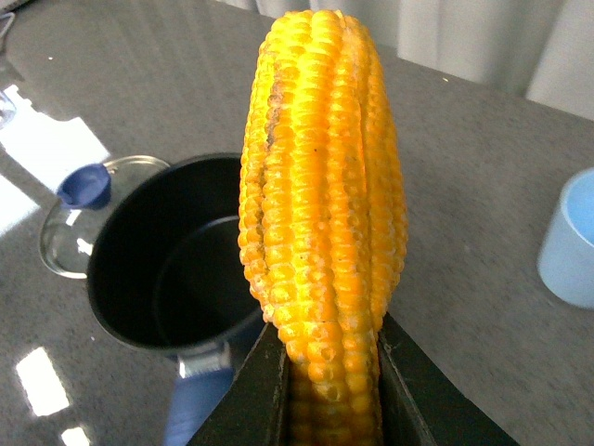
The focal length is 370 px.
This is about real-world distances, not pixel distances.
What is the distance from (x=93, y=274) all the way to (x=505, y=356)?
0.310 m

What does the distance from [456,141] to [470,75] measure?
119 millimetres

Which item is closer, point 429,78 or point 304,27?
point 304,27

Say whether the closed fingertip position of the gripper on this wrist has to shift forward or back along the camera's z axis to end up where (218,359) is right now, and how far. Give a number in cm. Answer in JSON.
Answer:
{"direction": "forward", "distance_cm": 12.0}

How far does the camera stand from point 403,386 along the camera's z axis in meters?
0.069

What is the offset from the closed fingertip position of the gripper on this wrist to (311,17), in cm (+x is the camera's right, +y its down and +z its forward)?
(-0.4, -8.2, 0.4)

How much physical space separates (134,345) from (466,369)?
0.755 feet

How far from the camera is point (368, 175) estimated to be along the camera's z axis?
9.2 cm

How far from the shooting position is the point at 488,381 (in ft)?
0.854

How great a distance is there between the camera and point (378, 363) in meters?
0.082

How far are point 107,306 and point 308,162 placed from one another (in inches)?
9.74

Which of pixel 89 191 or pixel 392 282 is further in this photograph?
pixel 89 191

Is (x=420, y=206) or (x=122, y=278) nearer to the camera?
(x=122, y=278)

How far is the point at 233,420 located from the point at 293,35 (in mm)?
93

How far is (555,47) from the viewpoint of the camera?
36.1 centimetres

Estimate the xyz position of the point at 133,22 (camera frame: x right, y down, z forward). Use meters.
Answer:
(-0.341, -0.426, 0.762)

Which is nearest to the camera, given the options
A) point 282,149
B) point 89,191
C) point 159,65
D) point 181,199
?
point 282,149

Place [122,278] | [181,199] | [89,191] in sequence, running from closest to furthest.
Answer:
1. [122,278]
2. [181,199]
3. [89,191]

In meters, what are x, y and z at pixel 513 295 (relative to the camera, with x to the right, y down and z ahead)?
(0.173, 0.055, 0.292)

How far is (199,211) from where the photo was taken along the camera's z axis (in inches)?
14.11

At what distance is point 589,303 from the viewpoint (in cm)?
26.2

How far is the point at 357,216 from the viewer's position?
0.280 feet

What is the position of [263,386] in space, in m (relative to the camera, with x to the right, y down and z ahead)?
(-0.006, 0.029, 0.067)

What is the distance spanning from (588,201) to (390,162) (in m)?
0.240

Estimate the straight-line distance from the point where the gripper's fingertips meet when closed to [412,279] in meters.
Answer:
0.236

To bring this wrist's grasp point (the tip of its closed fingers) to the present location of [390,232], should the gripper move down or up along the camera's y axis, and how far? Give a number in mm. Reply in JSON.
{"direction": "up", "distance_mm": 21}

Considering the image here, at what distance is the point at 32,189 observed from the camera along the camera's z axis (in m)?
0.488
